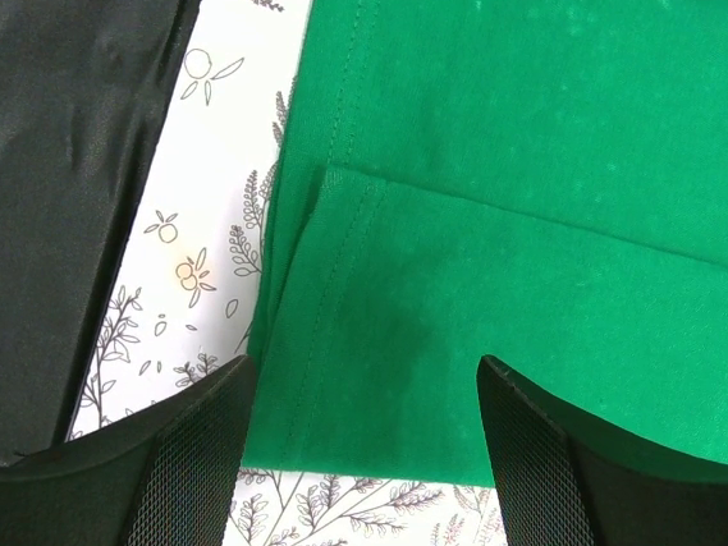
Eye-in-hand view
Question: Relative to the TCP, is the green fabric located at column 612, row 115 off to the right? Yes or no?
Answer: Yes

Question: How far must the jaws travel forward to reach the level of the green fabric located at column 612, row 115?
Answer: Approx. 80 mm

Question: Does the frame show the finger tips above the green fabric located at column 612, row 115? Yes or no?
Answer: No

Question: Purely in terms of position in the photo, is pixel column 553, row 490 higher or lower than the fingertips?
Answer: Lower

